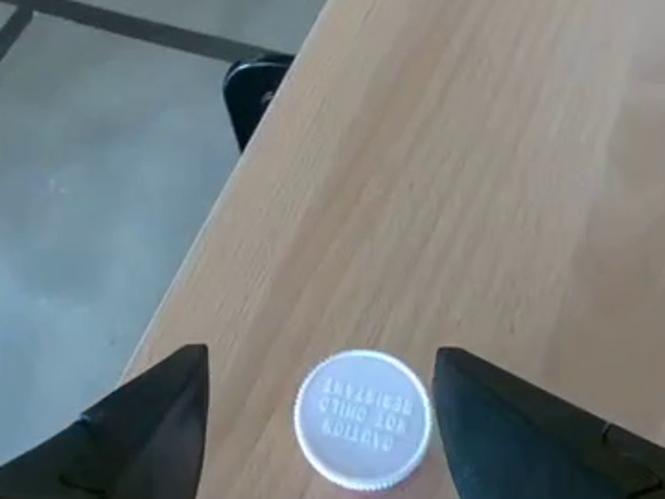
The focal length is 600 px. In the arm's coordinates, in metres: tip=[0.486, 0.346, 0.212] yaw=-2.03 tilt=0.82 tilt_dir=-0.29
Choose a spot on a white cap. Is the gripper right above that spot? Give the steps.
White cap: at (361, 404)
Going straight down, the gripper lands at: (337, 386)
Offset right in the picture ≈ 0.005 m
Offset up in the picture ≈ -0.003 m
Picture right, in the arm's axes = (cos(yaw), sin(yaw)) = (cos(-2.03), sin(-2.03)) = (-0.443, -0.896)
Picture up, in the arm's axes = (-sin(yaw), cos(yaw)) = (0.896, -0.443)
Move = offset right · picture right + offset up · picture up = 0.005 · (-0.443, -0.896) + (-0.003) · (0.896, -0.443) = (-0.005, -0.003) m
Target = tip + move = (0.486, 0.346) + (-0.005, -0.003) = (0.481, 0.343) m
Length of the move = √((-0.005)² + (-0.003)²) = 0.006 m
Lined up (within 0.02 m)? 0.006 < 0.02, so yes
